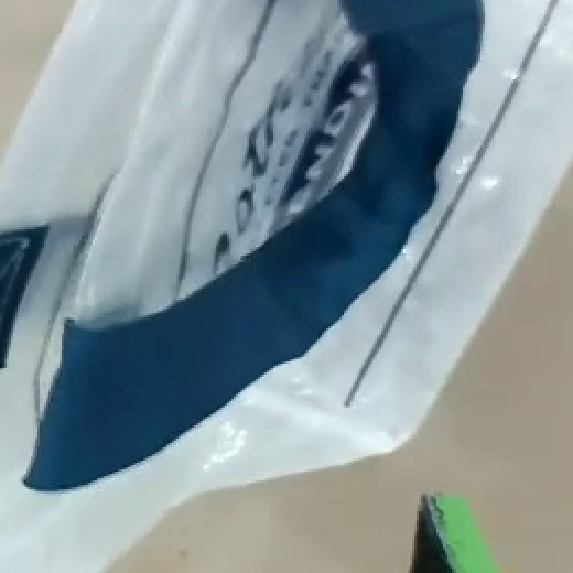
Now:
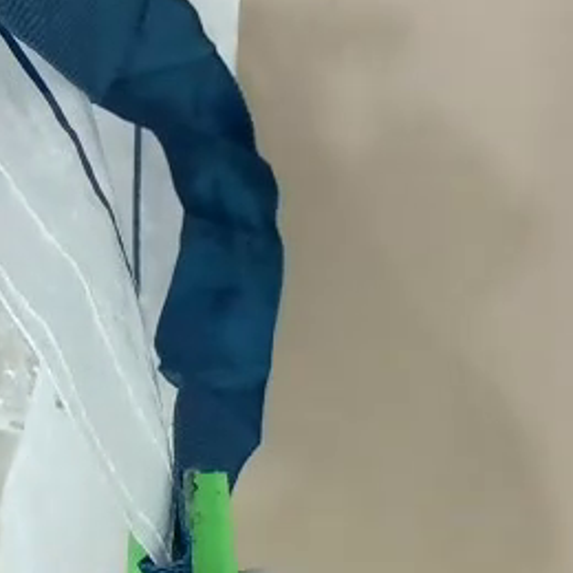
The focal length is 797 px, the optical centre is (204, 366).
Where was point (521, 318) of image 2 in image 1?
[565, 319]
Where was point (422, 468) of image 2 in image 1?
[451, 433]
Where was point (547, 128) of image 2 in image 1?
out of view
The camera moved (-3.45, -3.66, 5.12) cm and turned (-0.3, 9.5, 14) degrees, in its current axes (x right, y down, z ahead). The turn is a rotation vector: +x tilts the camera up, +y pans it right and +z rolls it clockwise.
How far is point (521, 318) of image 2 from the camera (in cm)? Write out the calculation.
In image 1: (565, 319)
Lens distortion: too large to triangulate
Depth by eye ≈ 32.1 cm
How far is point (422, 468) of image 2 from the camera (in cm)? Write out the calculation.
In image 1: (451, 433)
Lens distortion: too large to triangulate
Depth by eye ≈ 34.3 cm
